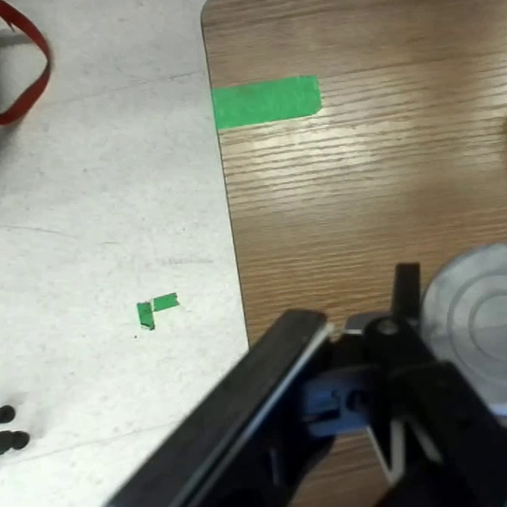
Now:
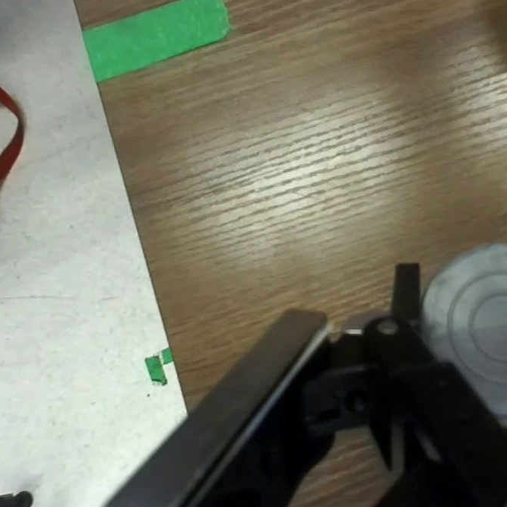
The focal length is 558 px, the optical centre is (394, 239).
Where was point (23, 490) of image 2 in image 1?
[7, 404]
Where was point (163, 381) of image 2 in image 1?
[151, 327]
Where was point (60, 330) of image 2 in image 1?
[61, 264]
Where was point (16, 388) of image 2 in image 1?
[12, 311]
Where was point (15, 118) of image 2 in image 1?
[44, 57]
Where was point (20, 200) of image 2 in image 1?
[38, 136]
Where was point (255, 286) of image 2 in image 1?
[313, 301]
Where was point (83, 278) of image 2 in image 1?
[89, 220]
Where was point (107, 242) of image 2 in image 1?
[117, 190]
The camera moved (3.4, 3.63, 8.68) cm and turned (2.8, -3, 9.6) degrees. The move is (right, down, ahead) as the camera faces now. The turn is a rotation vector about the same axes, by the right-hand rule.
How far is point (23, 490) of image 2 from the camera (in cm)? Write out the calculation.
Match in image 1: (7, 404)
Lens distortion: small
With the camera's turn undone = (7, 404) rotated by (-2.8, 3, -9.6) degrees = (76, 487)
Disparity in x = 76 − 23 = 53 px
Pixels from centre = 76 − 394 = -318 px
Depth = (focal length × move right − pixels from centre × move ahead) / disparity = (558 × 3.4 − (-318) × 8.68) / 53 = (1897.2 − (-2760.24)) / 53 = 4657.44 / 53 = 87.9 cm
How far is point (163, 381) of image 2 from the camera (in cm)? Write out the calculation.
Match in image 1: (151, 327)
Lens distortion: small
With the camera's turn undone = (151, 327) rotated by (-2.8, 3, -9.6) degrees = (203, 390)
Disparity in x = 203 − 163 = 40 px
Pixels from centre = 203 − 394 = -191 px
Depth = (focal length × move right − pixels from centre × move ahead) / disparity = (558 × 3.4 − (-191) × 8.68) / 40 = (1897.2 − (-1657.88)) / 40 = 3555.08 / 40 = 88.9 cm
